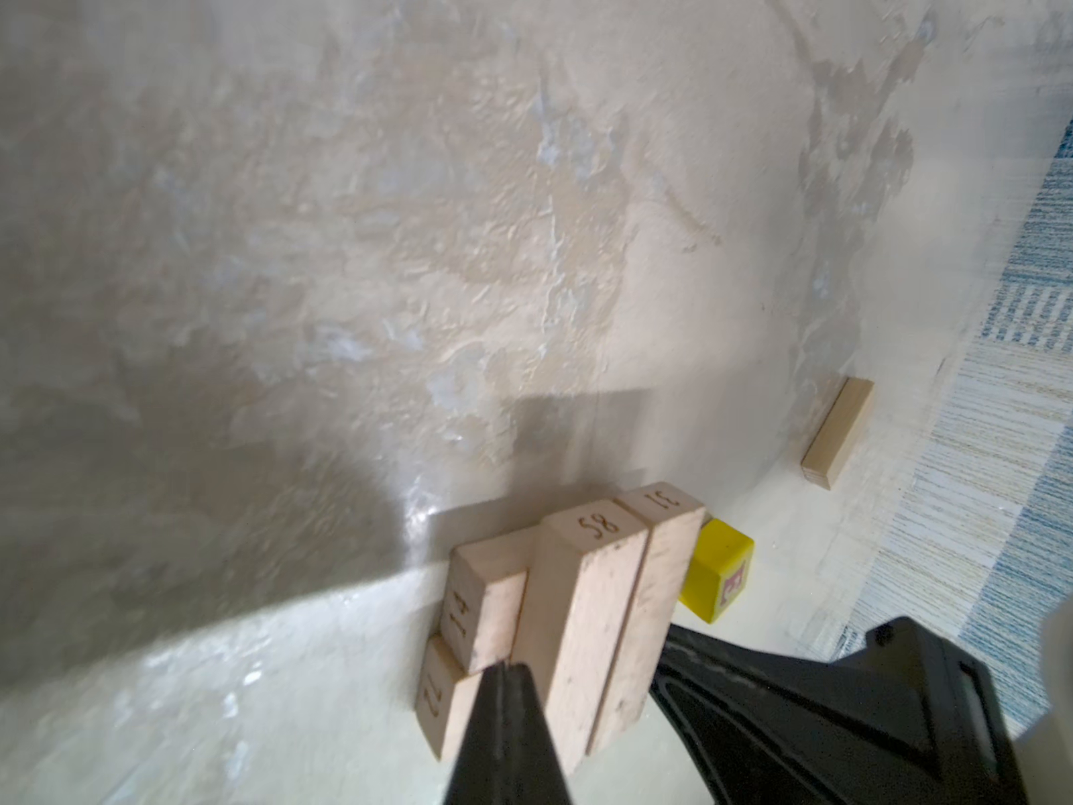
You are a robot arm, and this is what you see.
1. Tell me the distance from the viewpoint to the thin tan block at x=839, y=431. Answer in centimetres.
26.3
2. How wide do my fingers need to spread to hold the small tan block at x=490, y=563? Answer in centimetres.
1.9
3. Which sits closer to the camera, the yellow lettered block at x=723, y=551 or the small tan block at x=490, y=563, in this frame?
small tan block
